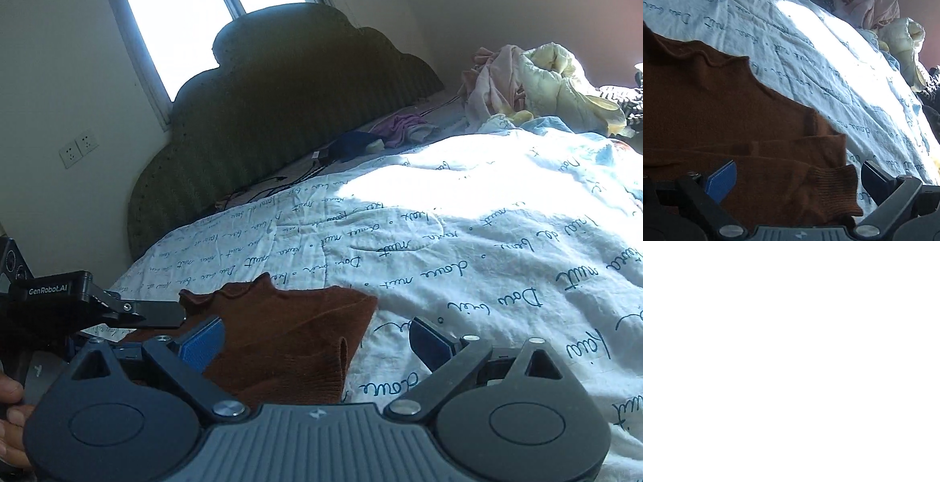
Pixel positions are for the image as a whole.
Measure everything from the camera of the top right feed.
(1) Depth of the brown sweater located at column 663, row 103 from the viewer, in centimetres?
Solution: 20.5cm
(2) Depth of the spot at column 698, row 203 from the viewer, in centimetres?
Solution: 7.6cm
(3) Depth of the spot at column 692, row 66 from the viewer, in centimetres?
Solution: 24.2cm
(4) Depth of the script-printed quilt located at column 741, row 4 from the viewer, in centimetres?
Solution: 38.9cm
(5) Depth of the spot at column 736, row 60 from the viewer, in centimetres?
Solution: 29.6cm
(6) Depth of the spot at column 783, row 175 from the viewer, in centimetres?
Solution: 24.9cm
